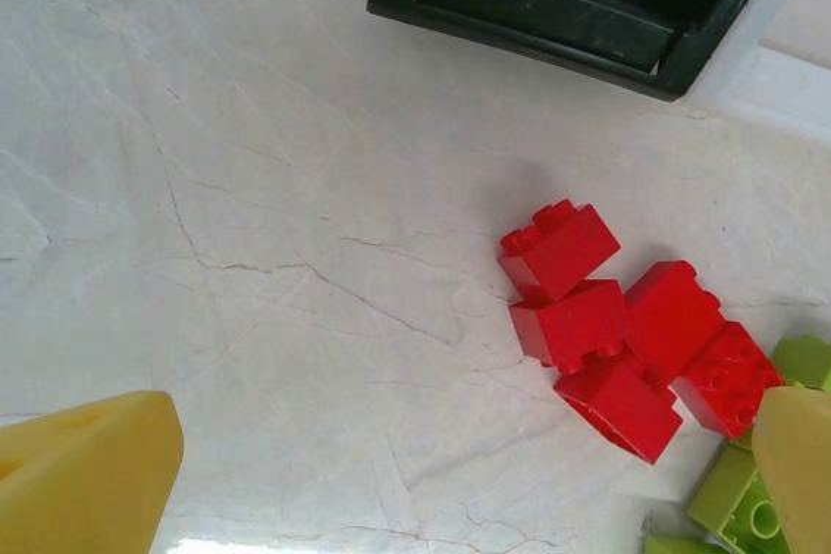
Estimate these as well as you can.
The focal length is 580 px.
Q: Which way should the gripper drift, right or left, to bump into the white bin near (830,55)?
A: right
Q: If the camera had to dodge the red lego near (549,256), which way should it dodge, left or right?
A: left
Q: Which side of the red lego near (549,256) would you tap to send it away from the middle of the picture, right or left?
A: left
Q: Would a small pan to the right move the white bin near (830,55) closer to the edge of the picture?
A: no
